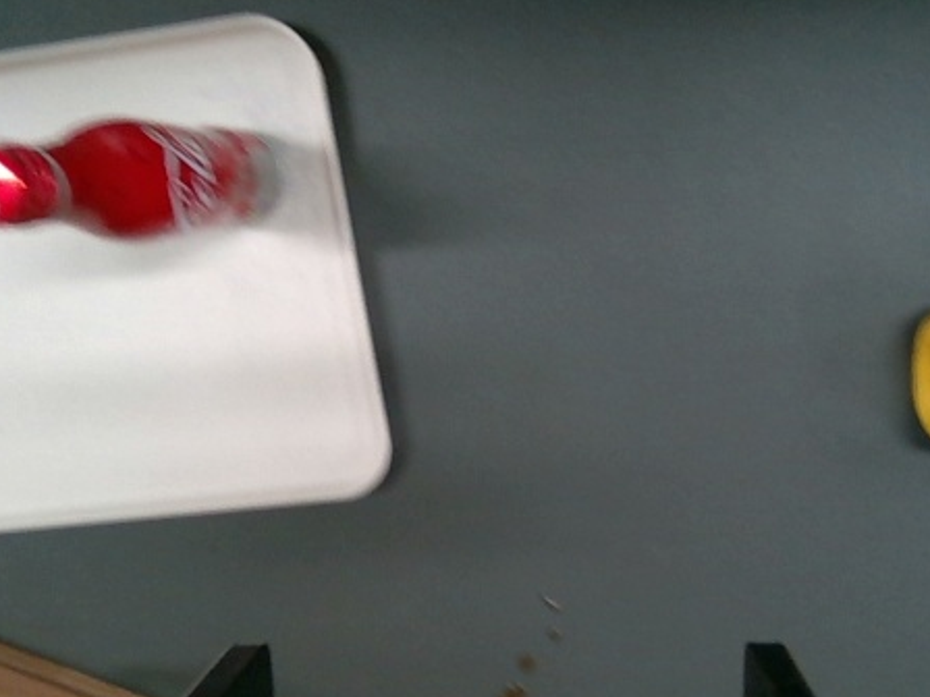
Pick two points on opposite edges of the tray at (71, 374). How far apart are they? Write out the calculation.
Physical size ≈ 27.4 cm
Opposite edges: (90, 40), (135, 517)
Size in pixels = √((135 - 90)² + (517 - 40)²) = 479 px
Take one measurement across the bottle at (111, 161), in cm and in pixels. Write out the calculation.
Physical size ≈ 4.5 cm
Opposite edges: (111, 121), (111, 235)
Size in pixels = 235 - 121 = 114 px
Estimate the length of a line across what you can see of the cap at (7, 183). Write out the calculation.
Physical size ≈ 2.6 cm
Opposite edges: (7, 146), (7, 222)
Size in pixels = 222 - 146 = 76 px
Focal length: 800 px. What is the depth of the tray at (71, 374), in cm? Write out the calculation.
Distance = focal length · physical size / size in pixels = 800 · 27.4 / 479 = 45.8 cm
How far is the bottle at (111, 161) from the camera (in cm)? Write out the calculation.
Distance = focal length · physical size / size in pixels = 800 · 4.5 / 114 = 31.6 cm
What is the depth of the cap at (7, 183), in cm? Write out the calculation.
Distance = focal length · physical size / size in pixels = 800 · 2.6 / 76 = 27.4 cm
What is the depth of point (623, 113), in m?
0.417
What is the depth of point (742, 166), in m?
0.421
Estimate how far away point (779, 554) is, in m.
0.477
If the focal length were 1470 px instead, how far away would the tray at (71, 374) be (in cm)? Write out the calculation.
Distance = focal length · physical size / size in pixels = 1470 · 27.4 / 479 = 84.1 cm
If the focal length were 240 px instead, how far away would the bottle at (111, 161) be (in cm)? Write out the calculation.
Distance = focal length · physical size / size in pixels = 240 · 4.5 / 114 = 9.5 cm
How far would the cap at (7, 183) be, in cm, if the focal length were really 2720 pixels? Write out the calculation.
Distance = focal length · physical size / size in pixels = 2720 · 2.6 / 76 = 93.1 cm
